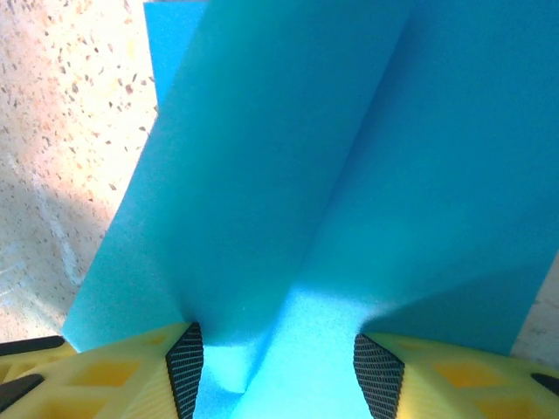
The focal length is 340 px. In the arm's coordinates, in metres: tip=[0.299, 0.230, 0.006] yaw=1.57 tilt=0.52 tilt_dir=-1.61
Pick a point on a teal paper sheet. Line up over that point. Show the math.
Teal paper sheet: at (381, 198)
Where the gripper would land: (289, 335)
Offset right in the image ≈ 0.019 m
Offset up in the image ≈ 0.043 m
Image right, in the arm's axes = (cos(yaw), sin(yaw)) = (cos(1.57), sin(1.57)) = (0.001, 1.000)
Image up, in the arm's axes = (-sin(yaw), cos(yaw)) = (-1.000, 0.001)
Move = offset right × image right + offset up × image up = 0.019 × (0.001, 1.000) + 0.043 × (-1.000, 0.001) = (-0.043, 0.019) m
Target = tip + move = (0.299, 0.230) + (-0.043, 0.019) = (0.256, 0.249) m
Distance to move = √((-0.043)² + 0.019²) = 0.047 m
Lined up before moving (within 0.02 m)? 0.047 ≥ 0.02, so no
